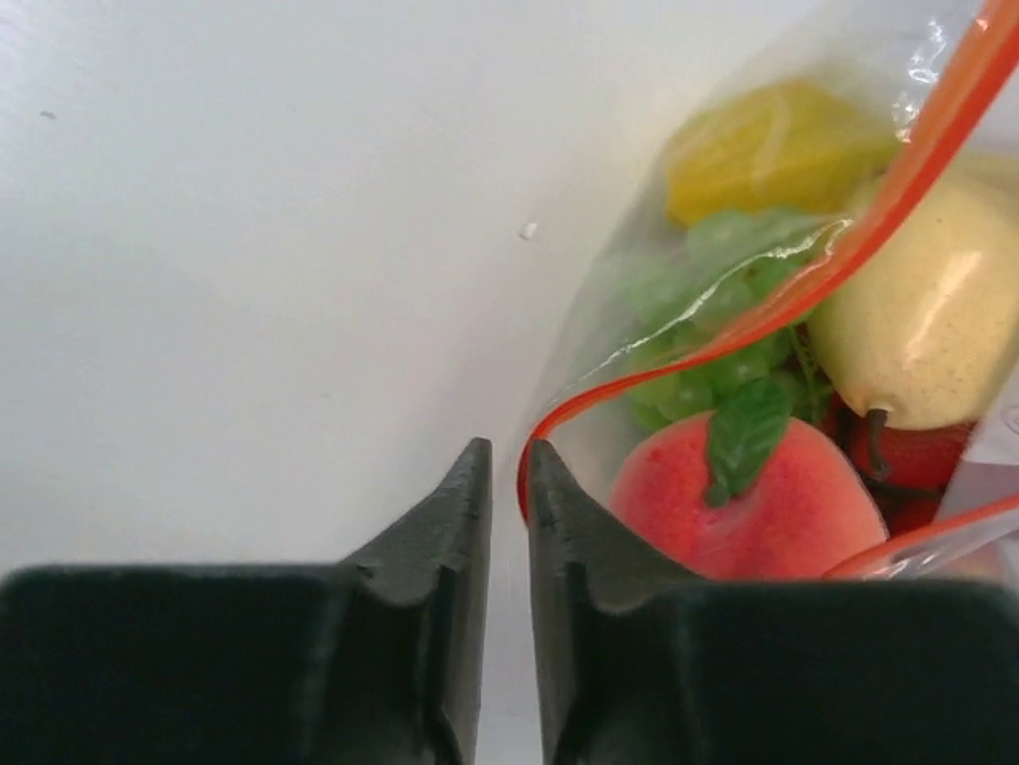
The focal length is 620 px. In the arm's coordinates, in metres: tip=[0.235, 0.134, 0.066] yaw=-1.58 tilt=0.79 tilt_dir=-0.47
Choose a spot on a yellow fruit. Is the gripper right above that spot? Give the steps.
Yellow fruit: pixel (787, 144)
Where the gripper would land: (432, 400)
Gap right in the image ≈ 0.101 m
Gap up in the image ≈ 0.080 m
Image right, in the arm's axes = (cos(yaw), sin(yaw)) = (cos(-1.58), sin(-1.58)) = (-0.009, -1.000)
Image up, in the arm's axes = (-sin(yaw), cos(yaw)) = (1.000, -0.009)
Move = gap right * image right + gap up * image up = 0.101 * (-0.009, -1.000) + 0.080 * (1.000, -0.009) = (0.079, -0.102) m
New position = tip + move = (0.235, 0.134) + (0.079, -0.102) = (0.314, 0.032) m
Distance to move = sqrt(0.079^2 + (-0.102)^2) = 0.129 m
Lined up (within 0.02 m)? 0.129 >= 0.02, so no
